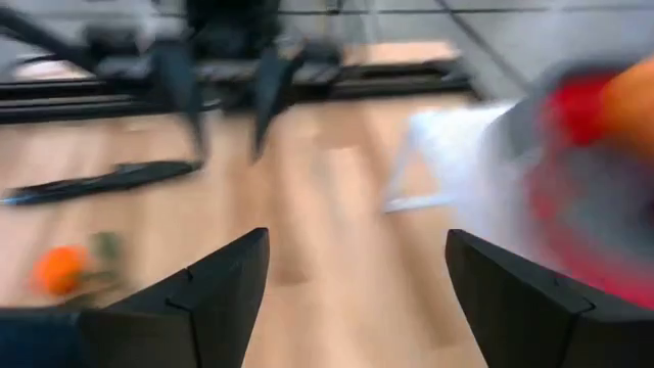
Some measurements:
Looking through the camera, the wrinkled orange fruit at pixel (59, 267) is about 289 millimetres away.
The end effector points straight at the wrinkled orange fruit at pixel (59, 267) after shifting 247 millimetres to the left and 113 millimetres down.
